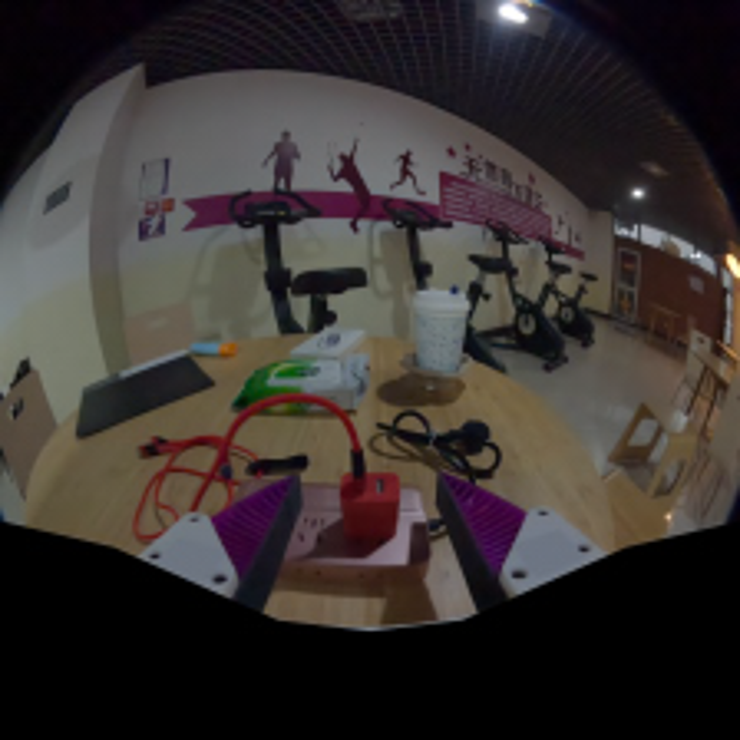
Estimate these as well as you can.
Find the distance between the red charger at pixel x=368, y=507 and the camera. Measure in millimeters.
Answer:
163 millimeters
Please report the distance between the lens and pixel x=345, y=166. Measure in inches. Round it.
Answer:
71 inches
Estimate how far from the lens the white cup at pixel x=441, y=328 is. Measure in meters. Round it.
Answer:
0.41 meters
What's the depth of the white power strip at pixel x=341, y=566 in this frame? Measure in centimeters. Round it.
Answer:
16 centimeters
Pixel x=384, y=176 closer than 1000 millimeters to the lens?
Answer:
no
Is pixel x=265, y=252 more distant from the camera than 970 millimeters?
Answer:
yes
